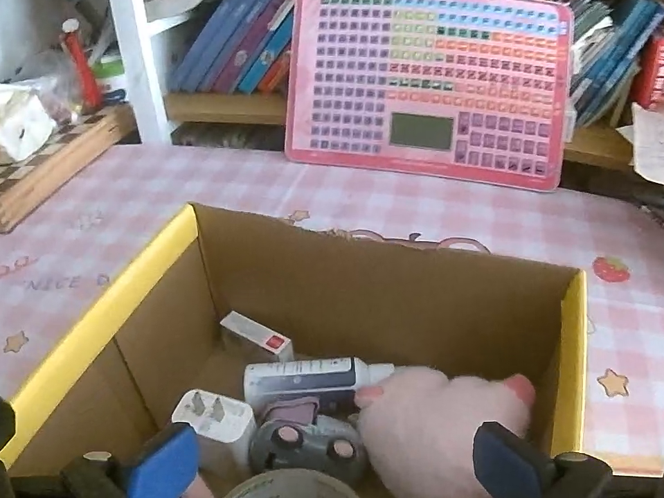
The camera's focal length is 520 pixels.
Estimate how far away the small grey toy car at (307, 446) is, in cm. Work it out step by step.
True span ≈ 6.3 cm
Endpoints: (251, 438), (366, 455)
Span in the image = √((366 − 251)² + (455 − 438)²) = 116 px
Depth = focal length × true span / span in the image = 520 × 6.3 / 116 = 28.2 cm
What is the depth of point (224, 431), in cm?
27.2
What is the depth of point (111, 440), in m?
0.278
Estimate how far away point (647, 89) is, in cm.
49.7
